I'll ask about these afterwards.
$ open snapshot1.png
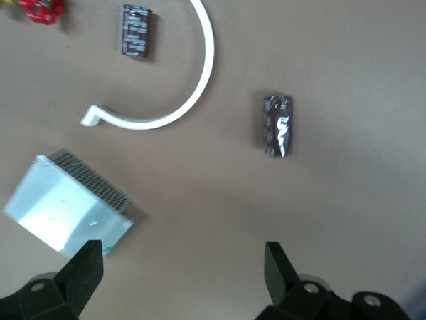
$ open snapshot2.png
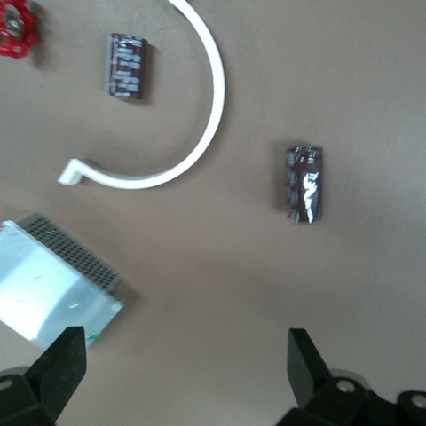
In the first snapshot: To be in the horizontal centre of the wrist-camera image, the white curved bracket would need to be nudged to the right.
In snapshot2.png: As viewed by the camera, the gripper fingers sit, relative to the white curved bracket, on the right.
